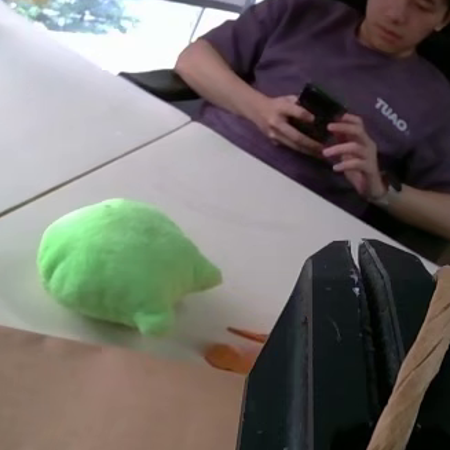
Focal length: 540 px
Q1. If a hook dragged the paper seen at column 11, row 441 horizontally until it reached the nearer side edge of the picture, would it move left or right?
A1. left

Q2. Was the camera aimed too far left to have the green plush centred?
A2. no

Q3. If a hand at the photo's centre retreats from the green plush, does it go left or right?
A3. right

